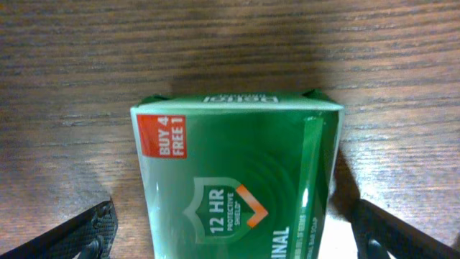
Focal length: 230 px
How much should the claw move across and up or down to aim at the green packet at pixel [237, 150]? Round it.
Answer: right: 0 cm; up: 4 cm
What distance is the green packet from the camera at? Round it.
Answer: 6 cm
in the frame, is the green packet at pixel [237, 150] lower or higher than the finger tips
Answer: higher
